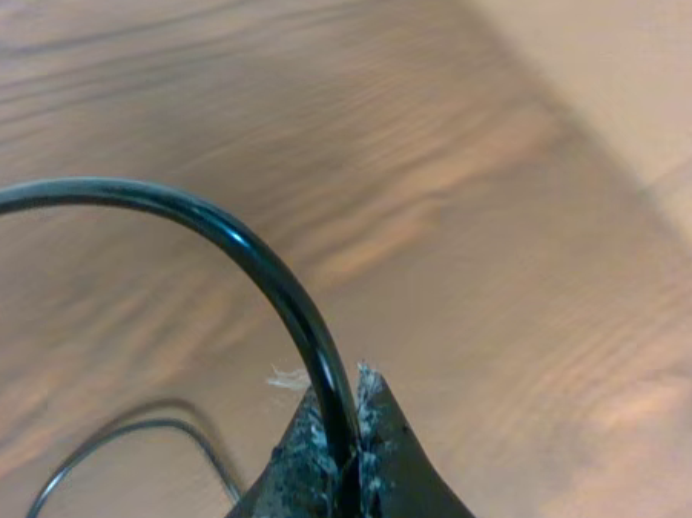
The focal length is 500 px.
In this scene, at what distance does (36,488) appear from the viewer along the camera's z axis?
0.824 feet

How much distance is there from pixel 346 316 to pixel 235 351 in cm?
7.1

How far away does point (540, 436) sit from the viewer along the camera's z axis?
1.011ft

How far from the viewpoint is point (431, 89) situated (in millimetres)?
402

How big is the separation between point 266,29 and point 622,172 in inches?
12.23

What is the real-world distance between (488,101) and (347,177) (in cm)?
14.5

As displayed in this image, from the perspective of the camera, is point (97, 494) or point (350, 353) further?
point (350, 353)

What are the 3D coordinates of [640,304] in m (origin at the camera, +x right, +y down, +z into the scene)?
(0.211, 0.032, 0.358)

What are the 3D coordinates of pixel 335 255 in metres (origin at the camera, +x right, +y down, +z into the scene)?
(-0.007, -0.003, 0.330)

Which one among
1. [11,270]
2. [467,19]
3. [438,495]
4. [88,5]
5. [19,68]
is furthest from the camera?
[467,19]

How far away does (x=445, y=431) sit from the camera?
0.299 meters

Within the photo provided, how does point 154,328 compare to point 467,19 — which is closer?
point 154,328

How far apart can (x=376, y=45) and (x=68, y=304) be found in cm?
30.4

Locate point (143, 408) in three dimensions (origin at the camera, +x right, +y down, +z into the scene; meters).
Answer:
(-0.112, 0.083, 0.275)

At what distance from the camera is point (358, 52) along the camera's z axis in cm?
40.4

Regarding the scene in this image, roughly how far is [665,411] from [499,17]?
0.347 meters

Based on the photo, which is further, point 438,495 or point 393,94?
point 393,94

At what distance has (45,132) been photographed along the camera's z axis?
32.8 cm

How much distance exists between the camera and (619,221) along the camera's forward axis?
1.258 ft

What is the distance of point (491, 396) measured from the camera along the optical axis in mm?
312

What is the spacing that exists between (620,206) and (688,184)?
0.057 meters

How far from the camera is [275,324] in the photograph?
1.003 ft

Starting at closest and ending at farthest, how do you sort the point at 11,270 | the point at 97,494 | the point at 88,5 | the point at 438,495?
the point at 438,495 → the point at 97,494 → the point at 11,270 → the point at 88,5
